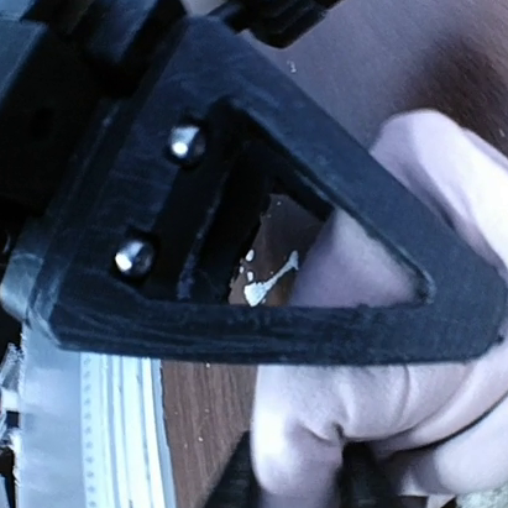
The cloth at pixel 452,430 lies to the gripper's right.
